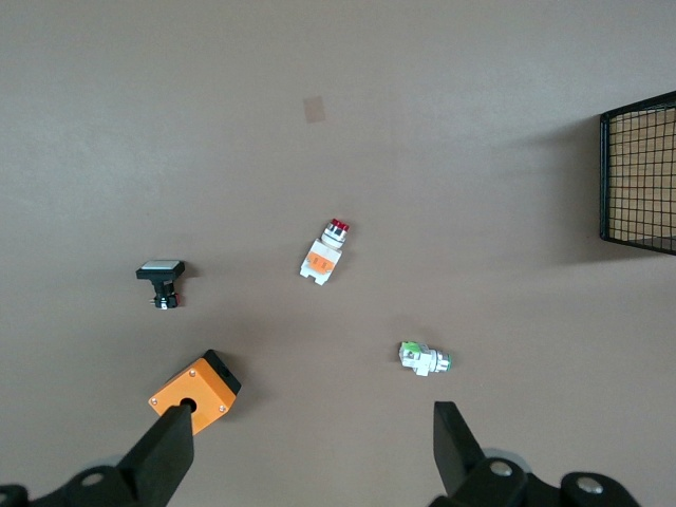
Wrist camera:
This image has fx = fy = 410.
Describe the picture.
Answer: A gripper's two black fingers reach over a plain grey surface holding an orange and black block, two small white fittings, a small black part and a black wire mesh basket.
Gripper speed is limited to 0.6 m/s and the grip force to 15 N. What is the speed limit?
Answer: The gripper speed limit is 0.6 m/s.
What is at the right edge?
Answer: It is a black wire mesh basket or crate.
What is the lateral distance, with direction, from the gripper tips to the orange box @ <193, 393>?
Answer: Left 17.3 cm.
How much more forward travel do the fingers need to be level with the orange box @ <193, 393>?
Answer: 32.8 cm.
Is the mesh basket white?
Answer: No, the mesh basket is black.
